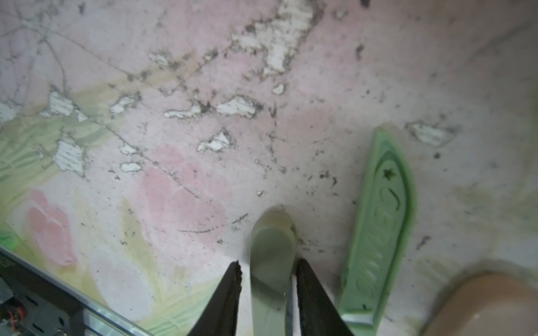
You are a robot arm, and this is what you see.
Horizontally, the green knife at <378, 227> is offset from the gripper to the right.
The end effector reaches the grey-green fruit knife at <272, 247> with its fingertips after moving 0.2cm to the right, 2.0cm up and 0.2cm back.
To bring the jaws onto the green knife at <378, 227> vertically in the wrist view, the gripper should travel 3.5cm up.
